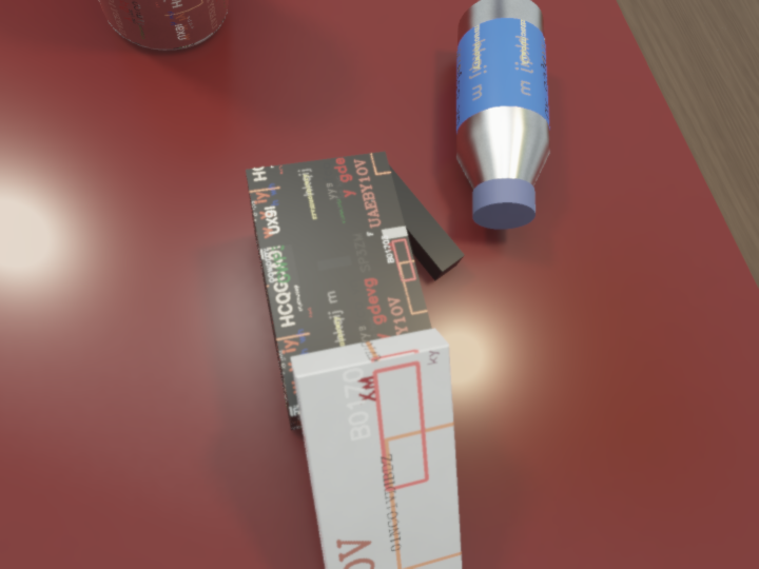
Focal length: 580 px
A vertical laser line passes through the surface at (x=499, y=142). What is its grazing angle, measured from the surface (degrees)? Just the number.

56

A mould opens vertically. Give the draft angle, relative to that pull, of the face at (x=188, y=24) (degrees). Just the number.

0

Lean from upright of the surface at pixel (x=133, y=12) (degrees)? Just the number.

0

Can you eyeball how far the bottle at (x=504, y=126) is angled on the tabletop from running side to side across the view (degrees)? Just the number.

87

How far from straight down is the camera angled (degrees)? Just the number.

20

